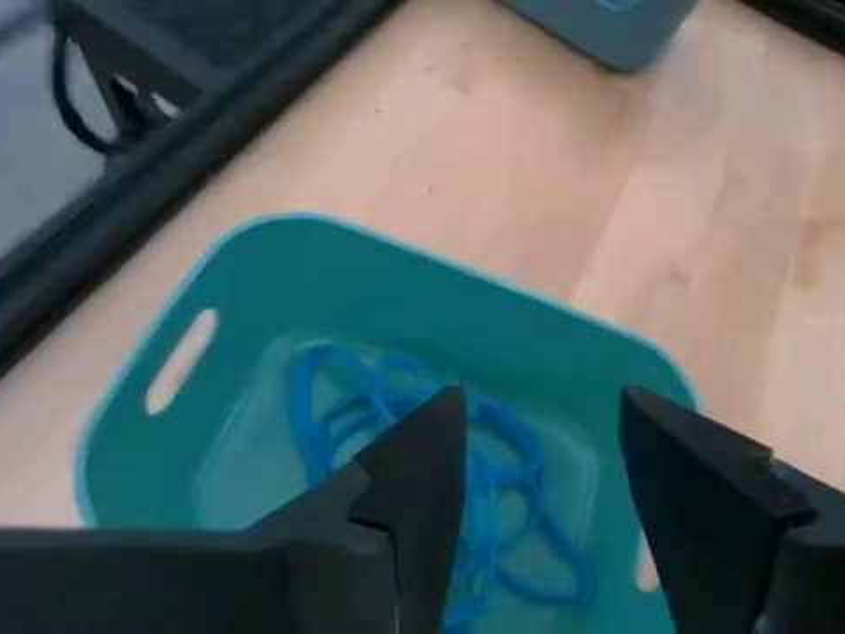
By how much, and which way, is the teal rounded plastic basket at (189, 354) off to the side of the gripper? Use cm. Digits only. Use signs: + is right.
-10.2
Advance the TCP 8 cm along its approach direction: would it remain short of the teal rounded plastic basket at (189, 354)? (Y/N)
N
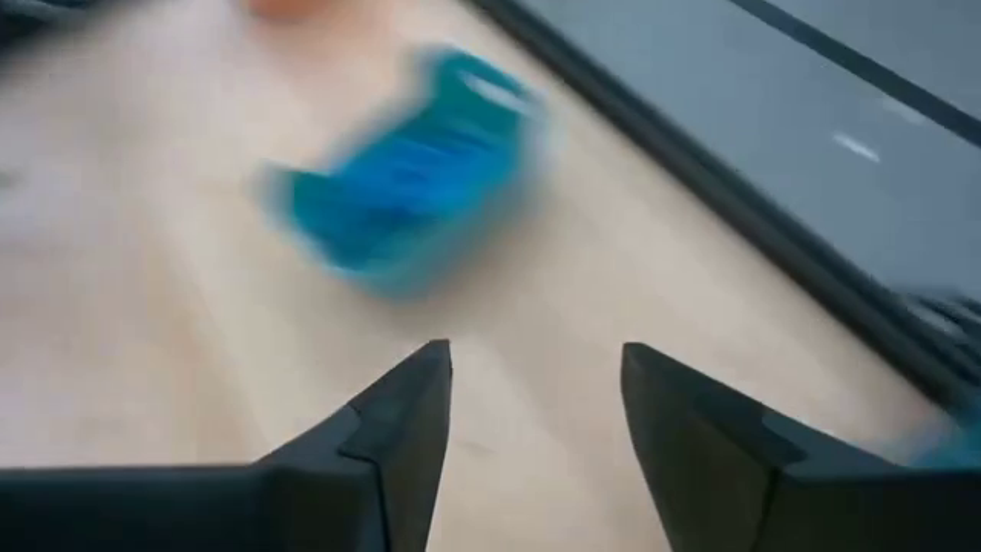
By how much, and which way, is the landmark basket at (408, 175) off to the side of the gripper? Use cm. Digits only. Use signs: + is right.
-6.3
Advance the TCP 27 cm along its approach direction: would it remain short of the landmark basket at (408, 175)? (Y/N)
N
